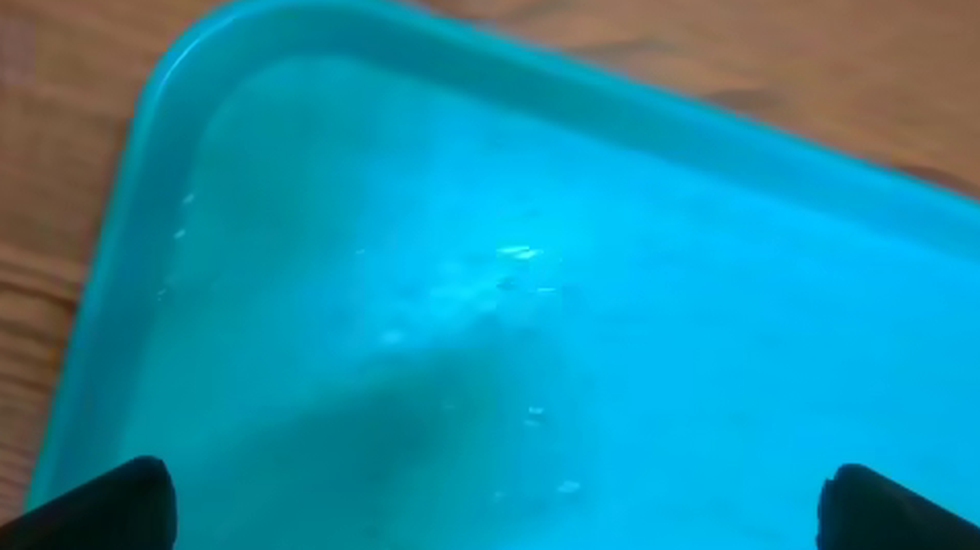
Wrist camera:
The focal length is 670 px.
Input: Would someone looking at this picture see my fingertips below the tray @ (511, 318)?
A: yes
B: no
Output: A
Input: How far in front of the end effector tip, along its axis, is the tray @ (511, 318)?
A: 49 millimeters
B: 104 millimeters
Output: B
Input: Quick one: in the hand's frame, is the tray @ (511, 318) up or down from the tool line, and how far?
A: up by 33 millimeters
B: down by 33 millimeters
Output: B
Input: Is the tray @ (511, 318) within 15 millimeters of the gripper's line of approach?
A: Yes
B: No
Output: B
